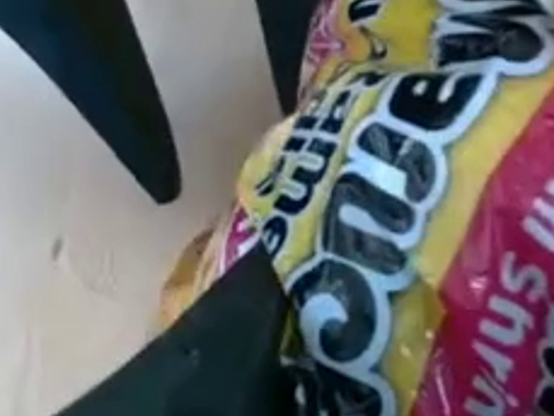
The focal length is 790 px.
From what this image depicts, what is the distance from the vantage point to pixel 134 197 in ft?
0.62

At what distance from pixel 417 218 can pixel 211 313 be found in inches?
0.90

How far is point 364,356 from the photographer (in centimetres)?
7.7

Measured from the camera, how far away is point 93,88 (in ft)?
0.52

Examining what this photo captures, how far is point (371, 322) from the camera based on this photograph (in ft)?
0.25

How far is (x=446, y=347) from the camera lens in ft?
0.25

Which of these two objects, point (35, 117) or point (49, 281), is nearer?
point (49, 281)

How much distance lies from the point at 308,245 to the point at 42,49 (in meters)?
0.10

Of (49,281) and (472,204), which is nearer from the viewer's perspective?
(472,204)

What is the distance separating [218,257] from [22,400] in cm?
10.0

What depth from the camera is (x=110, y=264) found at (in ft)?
0.60

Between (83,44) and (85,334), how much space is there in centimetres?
6.5

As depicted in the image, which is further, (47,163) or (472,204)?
(47,163)

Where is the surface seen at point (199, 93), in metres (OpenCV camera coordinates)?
(-0.019, -0.029, 0.193)

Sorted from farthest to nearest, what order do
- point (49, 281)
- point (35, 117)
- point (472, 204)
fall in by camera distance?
point (35, 117), point (49, 281), point (472, 204)

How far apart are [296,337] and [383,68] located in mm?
31

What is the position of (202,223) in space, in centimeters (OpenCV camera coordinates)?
(-1.7, 0.3, 17.8)

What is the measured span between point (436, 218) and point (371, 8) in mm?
30

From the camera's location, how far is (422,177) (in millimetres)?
77

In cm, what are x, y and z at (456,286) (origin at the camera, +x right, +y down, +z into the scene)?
(1.7, 0.7, 7.4)

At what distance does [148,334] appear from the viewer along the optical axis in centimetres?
17.2

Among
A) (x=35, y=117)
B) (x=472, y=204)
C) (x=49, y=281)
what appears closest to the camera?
(x=472, y=204)

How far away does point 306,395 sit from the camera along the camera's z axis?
0.08 metres
